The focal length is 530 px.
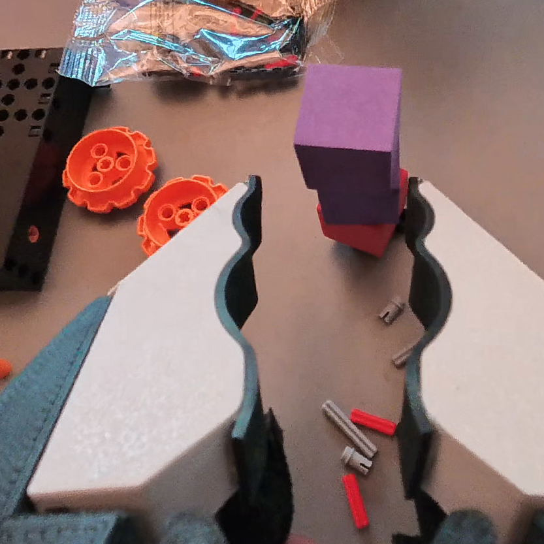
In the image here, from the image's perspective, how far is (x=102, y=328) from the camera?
9.0 cm

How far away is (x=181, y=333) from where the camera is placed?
0.088 m

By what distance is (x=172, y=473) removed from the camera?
0.068 m

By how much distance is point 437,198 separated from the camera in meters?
0.116

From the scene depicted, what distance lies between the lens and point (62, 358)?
3.38 inches

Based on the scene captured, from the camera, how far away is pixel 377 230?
0.577ft

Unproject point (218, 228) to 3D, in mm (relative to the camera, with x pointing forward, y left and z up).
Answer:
(112, 10, 10)

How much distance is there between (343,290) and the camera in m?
0.201

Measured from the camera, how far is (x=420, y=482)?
75 millimetres

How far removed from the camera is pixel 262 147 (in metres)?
0.229
